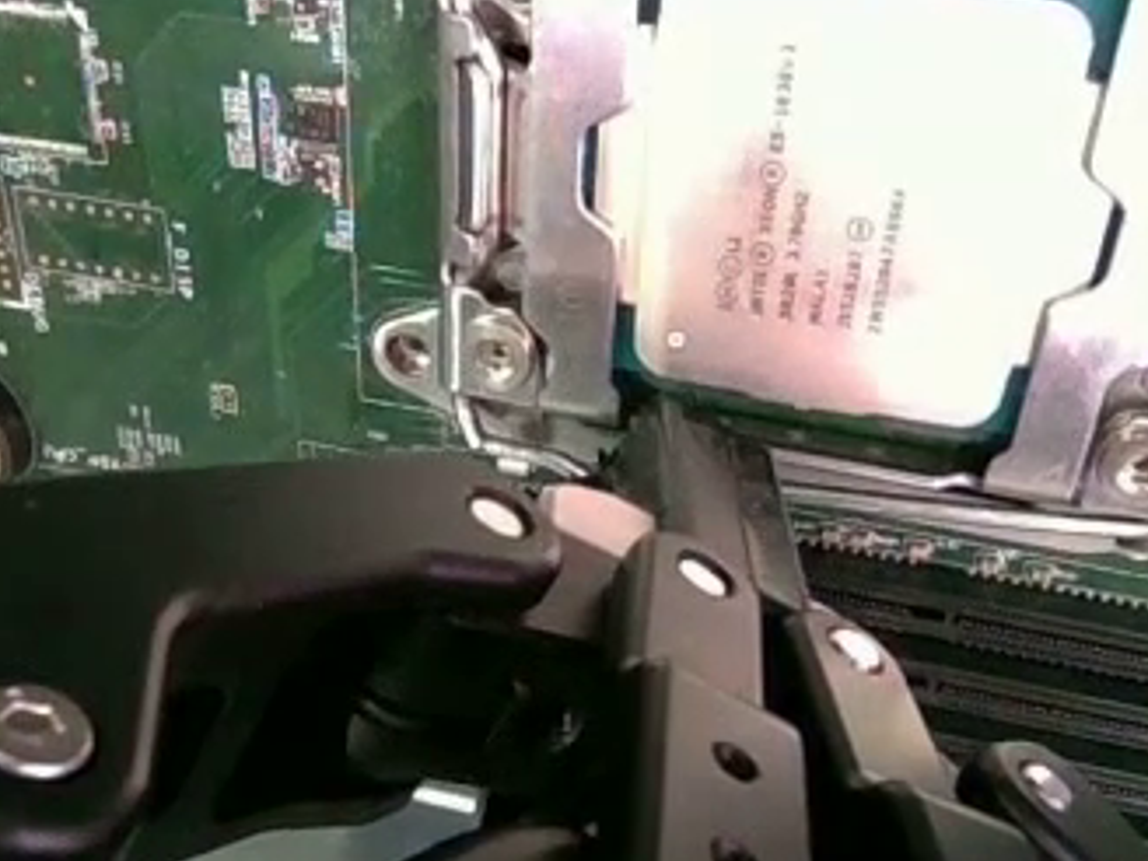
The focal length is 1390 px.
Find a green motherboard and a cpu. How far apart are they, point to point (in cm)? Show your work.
Green motherboard: pixel (78, 85), depth ≈ 15.7 cm
Cpu: pixel (876, 194), depth ≈ 13.3 cm
Offset in the image plane ≈ 8.8 cm
Depth offset = 15.7 − 13.3 = 2.4 cm
Distance = √(offset in the image plane² + depth offset²) = √(8.8² + 2.4²) = 9.1 cm
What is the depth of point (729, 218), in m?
0.138
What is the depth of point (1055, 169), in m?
0.128
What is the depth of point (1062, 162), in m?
0.127
